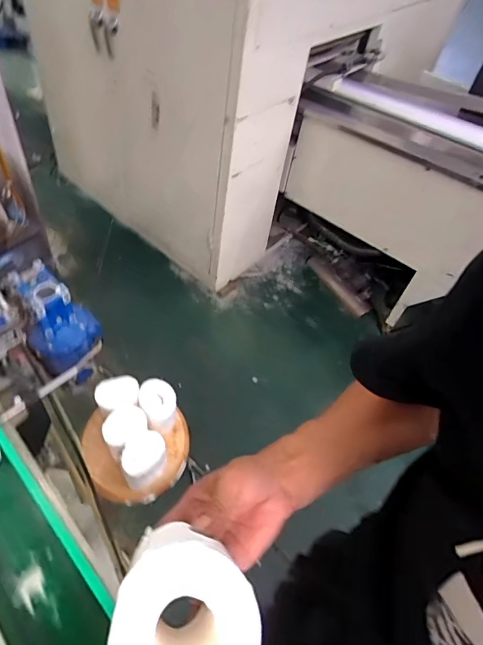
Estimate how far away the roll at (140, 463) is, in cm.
99.7
